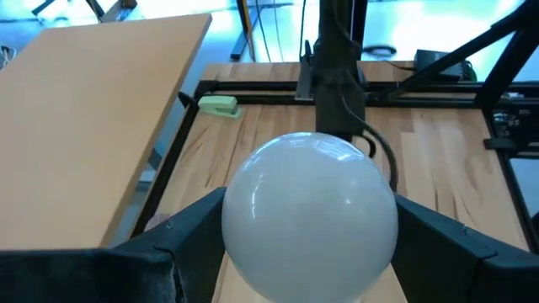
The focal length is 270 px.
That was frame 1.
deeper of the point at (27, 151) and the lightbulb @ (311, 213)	The point at (27, 151).
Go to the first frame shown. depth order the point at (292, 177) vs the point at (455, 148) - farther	The point at (455, 148).
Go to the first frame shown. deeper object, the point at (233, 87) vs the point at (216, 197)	The point at (233, 87).
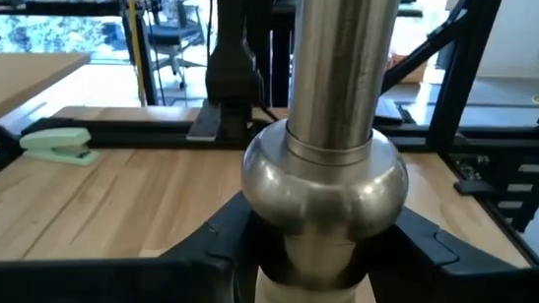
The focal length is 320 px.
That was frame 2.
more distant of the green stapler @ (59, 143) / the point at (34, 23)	The point at (34, 23).
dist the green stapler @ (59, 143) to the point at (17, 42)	3084 millimeters.
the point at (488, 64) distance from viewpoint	2745 millimeters.
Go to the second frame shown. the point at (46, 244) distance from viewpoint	394 millimeters.
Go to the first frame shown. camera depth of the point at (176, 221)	75 millimeters.
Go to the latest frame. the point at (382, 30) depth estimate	61 millimeters.
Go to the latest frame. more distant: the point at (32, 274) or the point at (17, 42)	The point at (17, 42).
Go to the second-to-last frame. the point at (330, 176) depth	80 millimeters.
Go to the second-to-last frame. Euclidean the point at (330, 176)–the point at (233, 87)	752 millimeters.
